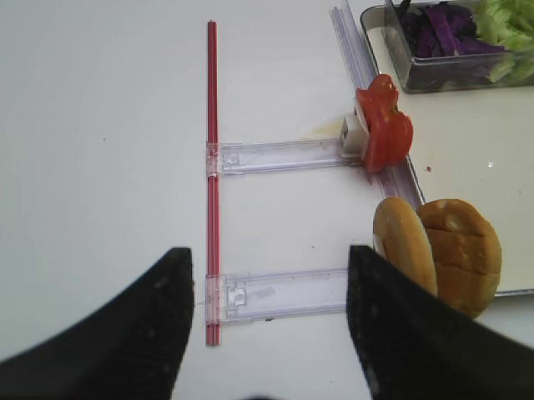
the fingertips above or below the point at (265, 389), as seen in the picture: Above.
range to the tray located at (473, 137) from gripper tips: 36.7 centimeters.
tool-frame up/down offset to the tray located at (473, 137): Down: 4.2 centimeters.
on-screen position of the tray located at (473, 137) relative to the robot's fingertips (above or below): Above.
